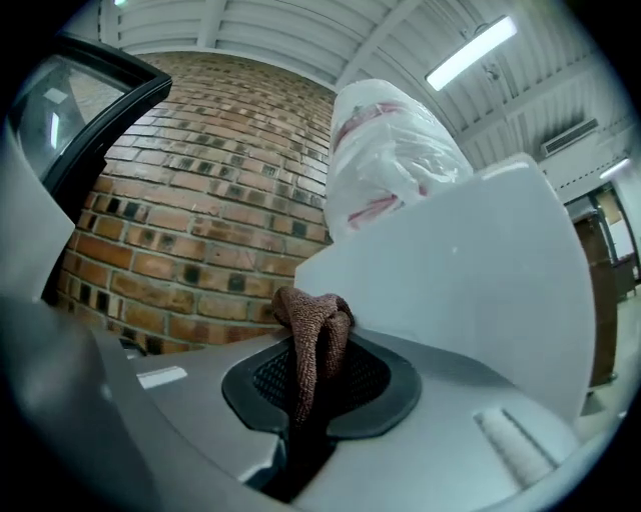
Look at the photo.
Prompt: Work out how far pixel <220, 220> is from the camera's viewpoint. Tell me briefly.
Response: Depth: 0.339 m.

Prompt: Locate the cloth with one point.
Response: <311, 336>

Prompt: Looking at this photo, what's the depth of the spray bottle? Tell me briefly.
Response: I'd need a view that shows the spray bottle, and this one doesn't.

